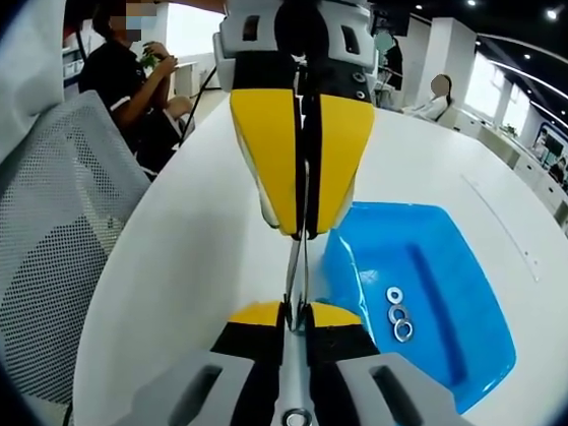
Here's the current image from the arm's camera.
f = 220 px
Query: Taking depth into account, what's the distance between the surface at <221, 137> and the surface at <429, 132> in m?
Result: approx. 0.643 meters
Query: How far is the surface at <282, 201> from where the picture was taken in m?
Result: approx. 0.082 meters
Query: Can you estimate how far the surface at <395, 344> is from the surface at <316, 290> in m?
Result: approx. 0.078 meters
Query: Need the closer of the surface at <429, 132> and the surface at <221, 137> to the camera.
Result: the surface at <221, 137>
